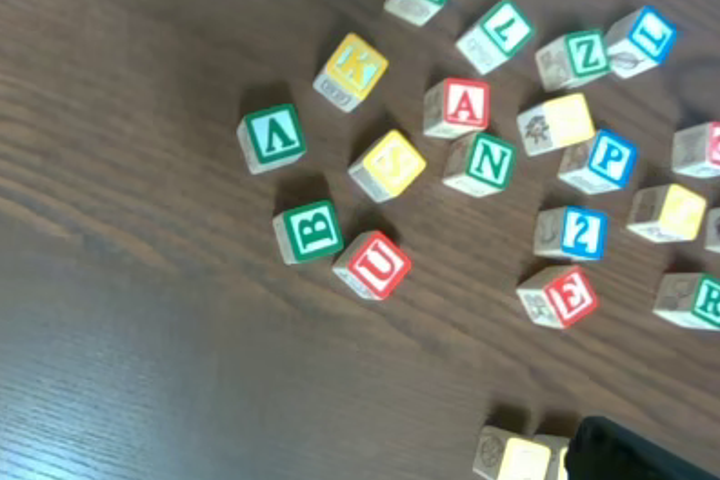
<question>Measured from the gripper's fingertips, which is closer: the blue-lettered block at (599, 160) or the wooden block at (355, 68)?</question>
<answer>the wooden block</answer>
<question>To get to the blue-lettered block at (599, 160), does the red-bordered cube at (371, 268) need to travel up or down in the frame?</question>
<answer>up</answer>
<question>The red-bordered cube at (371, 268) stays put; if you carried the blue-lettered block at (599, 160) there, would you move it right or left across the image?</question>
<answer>left</answer>
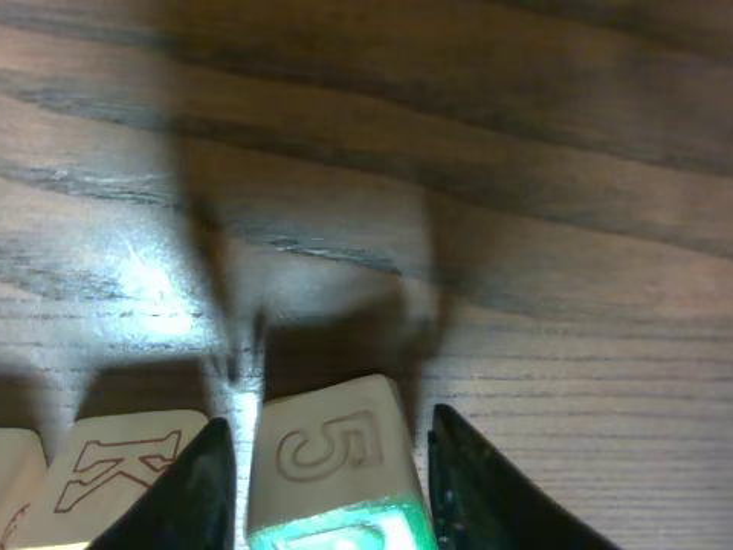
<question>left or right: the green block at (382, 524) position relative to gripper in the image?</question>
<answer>right</answer>
